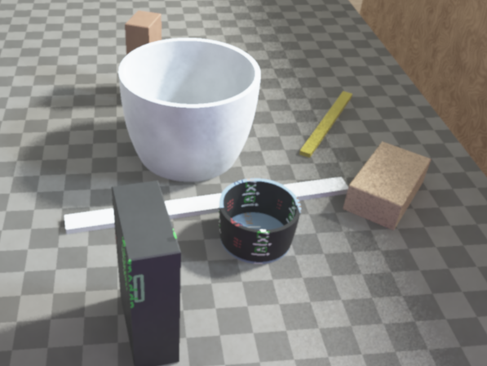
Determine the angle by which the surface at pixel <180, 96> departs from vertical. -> 13 deg.
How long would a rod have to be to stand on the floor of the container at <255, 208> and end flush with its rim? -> 1.3 in.
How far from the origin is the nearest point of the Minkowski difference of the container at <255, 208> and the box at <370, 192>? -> 2.2 in.
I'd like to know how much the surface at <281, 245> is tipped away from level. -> 85 deg.
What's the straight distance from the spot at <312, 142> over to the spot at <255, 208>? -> 4.8 in.
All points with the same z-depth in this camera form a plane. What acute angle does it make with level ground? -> 51 deg.
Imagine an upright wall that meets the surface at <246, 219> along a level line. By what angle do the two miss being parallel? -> 90 deg.
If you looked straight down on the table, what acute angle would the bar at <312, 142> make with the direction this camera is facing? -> 22 deg.
